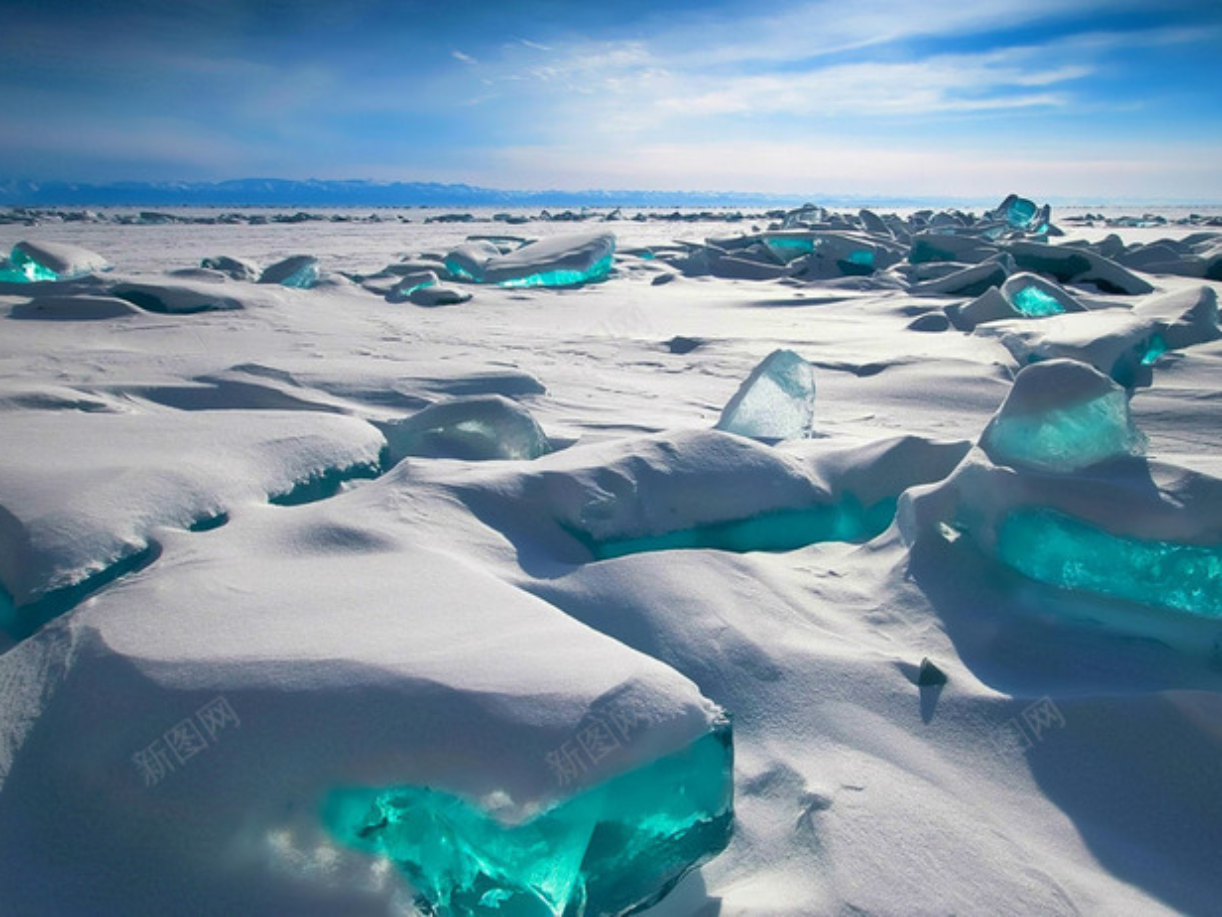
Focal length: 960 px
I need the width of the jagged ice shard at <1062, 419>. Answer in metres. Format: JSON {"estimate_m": 0.363}
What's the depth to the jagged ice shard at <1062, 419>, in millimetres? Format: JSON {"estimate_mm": 2427}
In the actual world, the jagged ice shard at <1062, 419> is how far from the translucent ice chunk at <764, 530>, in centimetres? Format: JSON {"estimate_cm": 80.0}
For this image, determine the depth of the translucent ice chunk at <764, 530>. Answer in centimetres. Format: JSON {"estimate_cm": 256.7}
